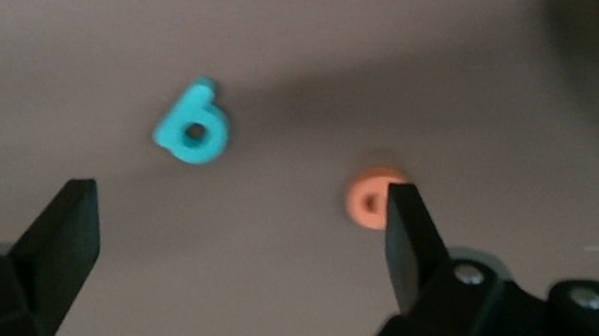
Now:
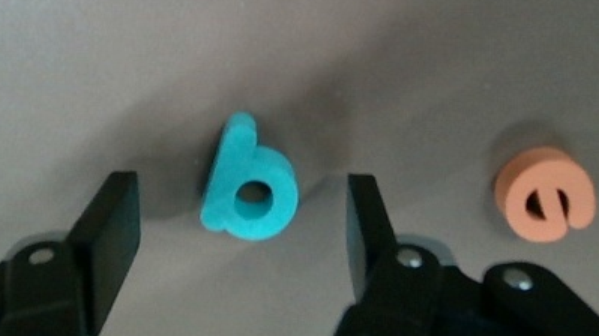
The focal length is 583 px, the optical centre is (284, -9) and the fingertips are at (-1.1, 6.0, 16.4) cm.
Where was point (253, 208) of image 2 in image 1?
[192, 140]
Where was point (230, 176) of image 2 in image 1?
[184, 115]
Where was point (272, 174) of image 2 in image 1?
[213, 124]
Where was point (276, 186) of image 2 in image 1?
[214, 132]
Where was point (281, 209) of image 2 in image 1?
[212, 148]
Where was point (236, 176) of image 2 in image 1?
[188, 116]
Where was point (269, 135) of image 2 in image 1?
[221, 98]
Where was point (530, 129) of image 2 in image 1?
[385, 152]
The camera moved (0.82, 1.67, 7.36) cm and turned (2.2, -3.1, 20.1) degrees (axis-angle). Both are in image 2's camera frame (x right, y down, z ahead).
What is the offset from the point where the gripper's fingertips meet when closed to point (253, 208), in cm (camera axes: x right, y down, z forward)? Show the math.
In image 1: (192, 140)
Lens distortion: small
Corrected for the turn = (192, 140) rotated by (-2.2, 3.1, -20.1) degrees = (284, 180)
Shift in x = 284 - 253 = 31 px
Pixels from centre = 284 - 284 = 0 px
Depth = (focal length · move right - pixels from centre · move ahead) / shift = (583 · 0.82 - 0 · 7.36) / 31 = (478.06 - 0) / 31 = 478.06 / 31 = 15.4 cm
Right of the camera = (x - centre x) · depth / focal length = (253 - 284) · 15.4 / 583 = -0.8 cm
Down from the camera = (y - centre y) · depth / focal length = (208 - (-9)) · 15.4 / 583 = 5.7 cm
Offset = (right, down, depth) - fingertips = (-0.8, 5.7, 15.4) - (-1.1, 6.0, 16.4) = (0.3, -0.3, -1.0) cm
Between the fingers? yes
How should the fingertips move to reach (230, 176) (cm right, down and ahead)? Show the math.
In image 1: (184, 115)
Lens distortion: small
Corrected for the turn = (184, 115) rotated by (-2.2, 3.1, -20.1) degrees = (267, 159)
Shift in x = 267 - 230 = 37 px
Pixels from centre = 267 - 284 = -17 px
Depth = (focal length · move right - pixels from centre · move ahead) / shift = (583 · 0.82 - (-17) · 7.36) / 37 = (478.06 - (-125.12)) / 37 = 603.18 / 37 = 16.3 cm
Right of the camera = (x - centre x) · depth / focal length = (230 - 284) · 16.3 / 583 = -1.5 cm
Down from the camera = (y - centre y) · depth / focal length = (176 - (-9)) · 16.3 / 583 = 5.2 cm
Offset = (right, down, depth) - fingertips = (-1.5, 5.2, 16.3) - (-1.1, 6.0, 16.4) = (-0.4, -0.8, -0.1) cm
Between the fingers? yes
